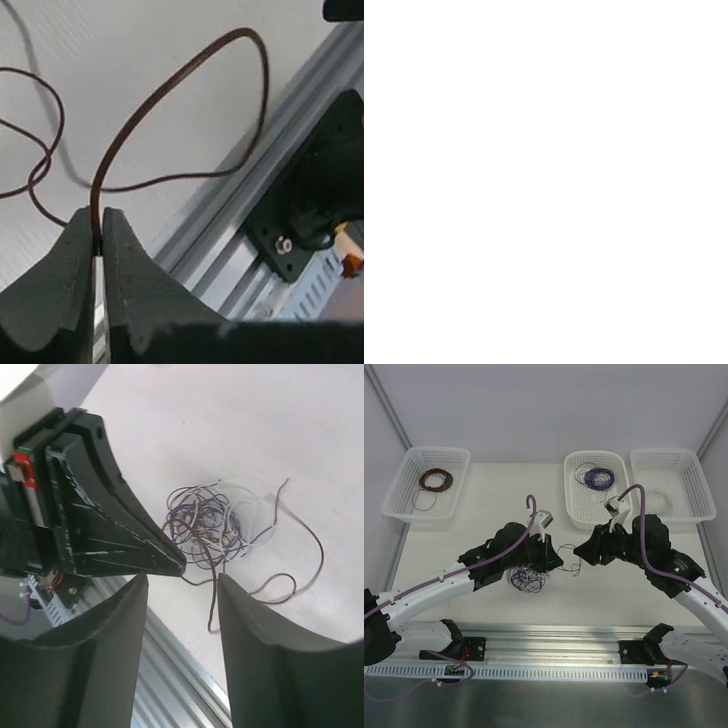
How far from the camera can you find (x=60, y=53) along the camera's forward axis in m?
0.363

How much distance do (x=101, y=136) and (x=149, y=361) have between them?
0.345 meters

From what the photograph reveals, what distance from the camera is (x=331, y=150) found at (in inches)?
18.95

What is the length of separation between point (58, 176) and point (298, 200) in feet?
0.730

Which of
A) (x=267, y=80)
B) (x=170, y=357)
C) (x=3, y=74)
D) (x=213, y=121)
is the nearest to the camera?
(x=170, y=357)

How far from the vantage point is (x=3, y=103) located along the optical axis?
334 millimetres

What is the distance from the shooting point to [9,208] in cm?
33.2

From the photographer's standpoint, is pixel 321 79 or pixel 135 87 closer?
pixel 135 87

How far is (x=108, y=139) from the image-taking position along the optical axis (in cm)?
38.3

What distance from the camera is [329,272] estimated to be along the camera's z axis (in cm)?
52.1

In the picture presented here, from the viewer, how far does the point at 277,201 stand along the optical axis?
474 mm

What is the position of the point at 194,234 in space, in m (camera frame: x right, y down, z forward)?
(0.008, 0.039, 0.427)

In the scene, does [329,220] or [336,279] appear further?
[336,279]

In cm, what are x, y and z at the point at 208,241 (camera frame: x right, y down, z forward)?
(1.9, 4.5, 43.5)

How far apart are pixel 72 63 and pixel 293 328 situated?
1.161 feet

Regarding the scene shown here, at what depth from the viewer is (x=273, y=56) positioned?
1.641 feet

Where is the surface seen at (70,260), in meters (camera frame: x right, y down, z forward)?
(-0.021, 0.015, 0.104)

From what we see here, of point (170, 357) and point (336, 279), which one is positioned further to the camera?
point (336, 279)

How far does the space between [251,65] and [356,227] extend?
0.186 m

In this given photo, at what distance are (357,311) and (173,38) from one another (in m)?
0.308

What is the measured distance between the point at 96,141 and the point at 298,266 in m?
0.213

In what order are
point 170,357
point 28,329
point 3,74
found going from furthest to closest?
point 3,74
point 28,329
point 170,357

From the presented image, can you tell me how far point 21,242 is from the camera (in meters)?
0.336
